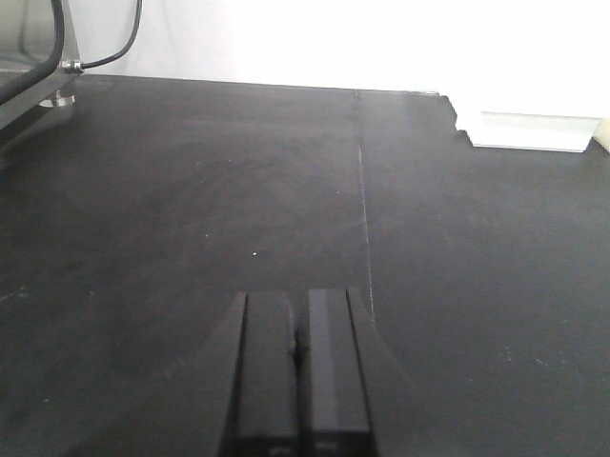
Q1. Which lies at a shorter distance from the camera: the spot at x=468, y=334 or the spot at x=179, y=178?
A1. The spot at x=468, y=334

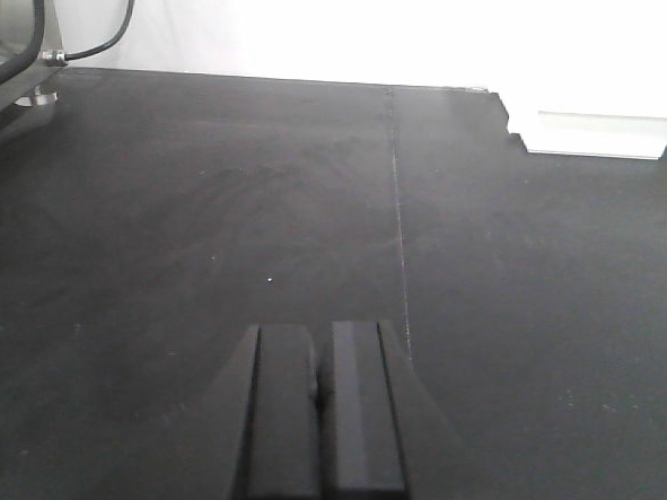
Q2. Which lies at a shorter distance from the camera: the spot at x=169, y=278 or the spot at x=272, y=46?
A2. The spot at x=169, y=278

